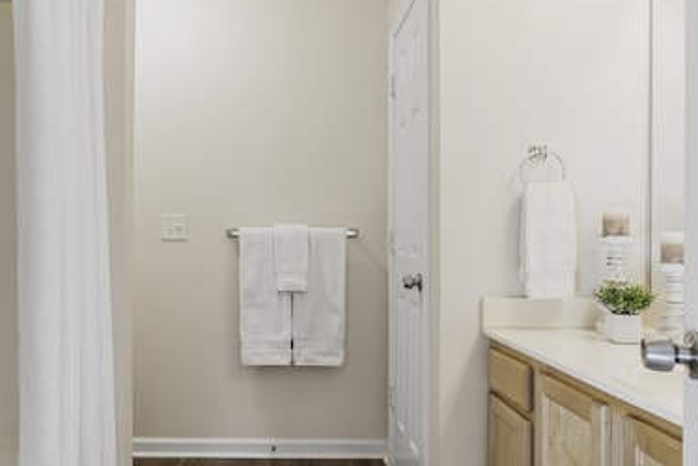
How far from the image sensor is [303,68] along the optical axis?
120 inches

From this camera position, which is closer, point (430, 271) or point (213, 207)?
point (430, 271)

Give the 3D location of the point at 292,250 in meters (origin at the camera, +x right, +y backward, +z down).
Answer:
(-0.28, -2.95, 0.08)

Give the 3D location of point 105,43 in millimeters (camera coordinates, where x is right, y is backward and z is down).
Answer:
(-777, -1932, -603)

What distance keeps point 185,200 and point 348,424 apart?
4.44ft

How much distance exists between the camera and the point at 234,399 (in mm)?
3015

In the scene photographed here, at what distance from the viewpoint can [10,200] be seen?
6.06 feet

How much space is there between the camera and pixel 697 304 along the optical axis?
0.79 m

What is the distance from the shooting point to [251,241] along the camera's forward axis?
2.96 metres

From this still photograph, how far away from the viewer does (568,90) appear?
2024 mm

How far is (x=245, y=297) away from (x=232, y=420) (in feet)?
2.02

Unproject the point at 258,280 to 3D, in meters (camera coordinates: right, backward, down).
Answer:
(-0.44, -2.96, 0.23)

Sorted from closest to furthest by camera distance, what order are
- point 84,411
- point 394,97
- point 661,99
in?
point 84,411
point 661,99
point 394,97

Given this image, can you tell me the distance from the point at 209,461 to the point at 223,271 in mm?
910

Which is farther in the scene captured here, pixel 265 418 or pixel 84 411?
pixel 265 418

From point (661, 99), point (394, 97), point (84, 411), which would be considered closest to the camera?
point (84, 411)

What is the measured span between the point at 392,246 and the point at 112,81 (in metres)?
1.48

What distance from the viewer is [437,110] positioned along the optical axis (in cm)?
203

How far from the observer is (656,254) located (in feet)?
6.52

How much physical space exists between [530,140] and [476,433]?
0.94m

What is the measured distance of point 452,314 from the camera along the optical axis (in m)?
2.00

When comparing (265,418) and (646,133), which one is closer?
(646,133)

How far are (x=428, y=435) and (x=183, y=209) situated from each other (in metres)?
1.59
